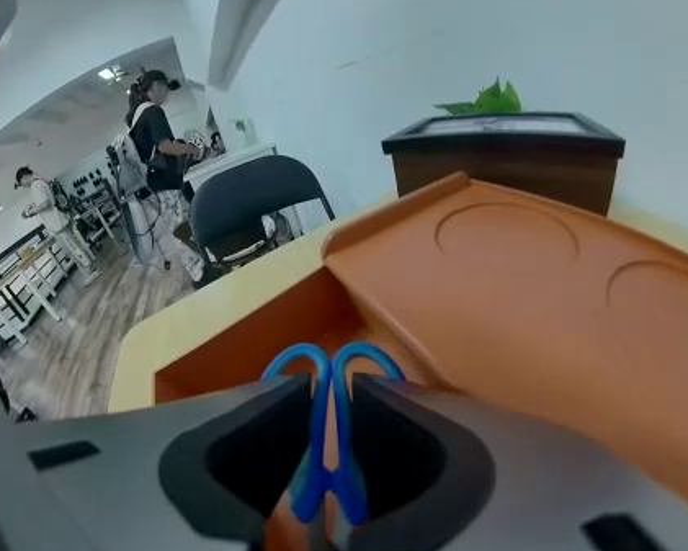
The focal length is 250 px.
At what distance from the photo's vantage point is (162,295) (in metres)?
1.85

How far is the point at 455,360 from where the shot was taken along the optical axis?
91mm

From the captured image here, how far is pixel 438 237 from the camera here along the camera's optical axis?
144mm

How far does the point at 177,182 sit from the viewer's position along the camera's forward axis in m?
1.38

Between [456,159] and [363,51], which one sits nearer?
[456,159]

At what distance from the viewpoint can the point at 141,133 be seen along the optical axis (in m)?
1.15

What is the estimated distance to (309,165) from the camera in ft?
3.69

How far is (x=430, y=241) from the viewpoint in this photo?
14.3 cm

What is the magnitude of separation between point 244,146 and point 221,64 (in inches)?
29.11

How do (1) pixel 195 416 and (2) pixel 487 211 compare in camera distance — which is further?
(2) pixel 487 211

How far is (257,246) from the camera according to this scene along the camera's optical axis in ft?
3.82

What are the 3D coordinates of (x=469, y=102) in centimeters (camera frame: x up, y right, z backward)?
(29.7, 22.5, -34.8)

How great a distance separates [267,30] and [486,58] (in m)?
1.04

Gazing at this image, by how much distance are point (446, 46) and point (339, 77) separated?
391mm

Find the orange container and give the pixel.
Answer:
[572, 313]

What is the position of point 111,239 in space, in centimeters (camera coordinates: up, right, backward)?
(53.3, -388.4, -313.7)

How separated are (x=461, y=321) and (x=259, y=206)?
79.4 cm

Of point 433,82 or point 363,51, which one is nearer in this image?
point 433,82
